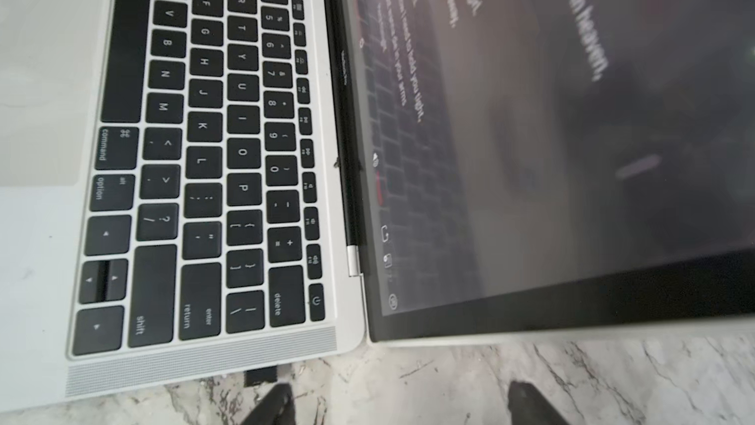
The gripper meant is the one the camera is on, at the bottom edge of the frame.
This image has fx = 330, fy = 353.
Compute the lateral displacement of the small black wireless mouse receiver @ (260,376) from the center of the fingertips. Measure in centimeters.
left: 6.3 cm
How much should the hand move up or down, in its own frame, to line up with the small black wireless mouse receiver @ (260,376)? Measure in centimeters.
down: 4.4 cm
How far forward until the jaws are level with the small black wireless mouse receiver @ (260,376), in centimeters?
4.5 cm
